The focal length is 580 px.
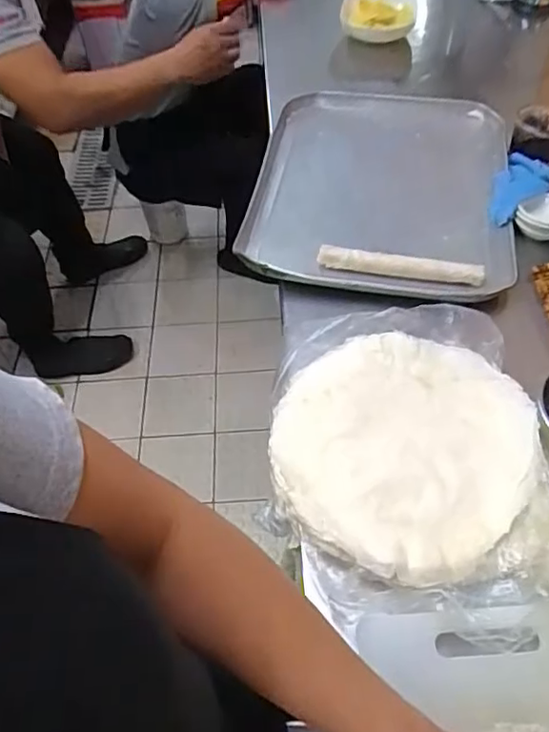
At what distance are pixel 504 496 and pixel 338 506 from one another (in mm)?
148

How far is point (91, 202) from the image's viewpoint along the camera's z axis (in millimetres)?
2243

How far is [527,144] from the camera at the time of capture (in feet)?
2.819

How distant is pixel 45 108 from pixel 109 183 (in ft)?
3.827

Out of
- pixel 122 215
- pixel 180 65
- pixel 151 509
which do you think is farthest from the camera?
pixel 122 215

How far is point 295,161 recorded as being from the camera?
89.7cm

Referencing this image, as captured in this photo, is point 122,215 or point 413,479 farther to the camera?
point 122,215

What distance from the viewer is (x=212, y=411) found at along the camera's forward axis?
164.4cm

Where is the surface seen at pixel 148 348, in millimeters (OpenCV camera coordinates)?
(-381, -53, 1750)

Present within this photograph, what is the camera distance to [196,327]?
1804 millimetres

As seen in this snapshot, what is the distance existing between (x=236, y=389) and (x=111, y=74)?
0.860 m

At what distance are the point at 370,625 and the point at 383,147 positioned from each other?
28.11 inches

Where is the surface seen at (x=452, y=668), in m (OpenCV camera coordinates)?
(0.140, 0.239, 0.458)

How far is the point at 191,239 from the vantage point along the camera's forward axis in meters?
2.017

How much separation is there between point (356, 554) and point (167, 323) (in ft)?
4.662

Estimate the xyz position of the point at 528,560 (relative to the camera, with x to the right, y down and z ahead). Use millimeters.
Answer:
(215, 165, 490)

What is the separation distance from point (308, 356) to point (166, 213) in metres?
1.477

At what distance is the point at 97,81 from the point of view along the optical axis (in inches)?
41.51

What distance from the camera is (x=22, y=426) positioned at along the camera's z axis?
24.7 centimetres

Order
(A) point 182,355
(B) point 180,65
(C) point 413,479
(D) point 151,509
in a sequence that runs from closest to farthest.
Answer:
(D) point 151,509 → (C) point 413,479 → (B) point 180,65 → (A) point 182,355

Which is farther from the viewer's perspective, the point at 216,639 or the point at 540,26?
the point at 540,26

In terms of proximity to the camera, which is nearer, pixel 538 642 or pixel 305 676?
pixel 305 676

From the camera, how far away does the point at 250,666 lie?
34.5 centimetres
